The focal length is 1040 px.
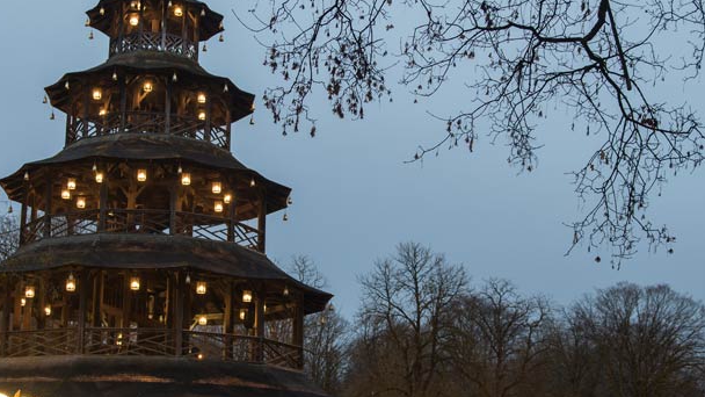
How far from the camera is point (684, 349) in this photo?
63717 mm

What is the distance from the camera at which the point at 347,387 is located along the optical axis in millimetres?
63987

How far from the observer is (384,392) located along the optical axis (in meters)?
55.9

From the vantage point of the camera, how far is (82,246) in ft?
106

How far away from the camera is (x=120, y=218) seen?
37738mm

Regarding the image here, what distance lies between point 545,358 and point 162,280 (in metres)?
33.6

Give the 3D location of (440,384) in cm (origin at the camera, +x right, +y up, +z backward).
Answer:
(484, -1029, -5730)

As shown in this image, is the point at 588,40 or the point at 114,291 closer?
the point at 588,40

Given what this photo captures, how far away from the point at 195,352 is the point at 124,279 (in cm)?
328

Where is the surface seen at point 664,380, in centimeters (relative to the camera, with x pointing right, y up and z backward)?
(1930, -1122, -6399)

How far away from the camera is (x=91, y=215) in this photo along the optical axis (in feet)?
115

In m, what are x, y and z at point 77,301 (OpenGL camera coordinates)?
(-9.75, -3.64, -36.89)

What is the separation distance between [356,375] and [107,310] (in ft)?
99.1

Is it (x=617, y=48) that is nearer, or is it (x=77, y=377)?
(x=617, y=48)

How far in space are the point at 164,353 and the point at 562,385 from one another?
41165 millimetres

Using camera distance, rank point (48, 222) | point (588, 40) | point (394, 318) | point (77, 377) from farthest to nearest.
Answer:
1. point (394, 318)
2. point (48, 222)
3. point (77, 377)
4. point (588, 40)

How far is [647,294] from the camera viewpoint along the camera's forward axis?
68611 millimetres

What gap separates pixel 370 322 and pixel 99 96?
24214mm

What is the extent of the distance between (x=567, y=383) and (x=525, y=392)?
8.50 metres

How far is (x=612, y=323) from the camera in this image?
219 feet

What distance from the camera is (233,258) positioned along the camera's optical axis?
3333 centimetres

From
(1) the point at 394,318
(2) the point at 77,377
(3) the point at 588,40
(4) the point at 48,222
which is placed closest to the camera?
(3) the point at 588,40

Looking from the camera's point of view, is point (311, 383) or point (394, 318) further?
point (394, 318)
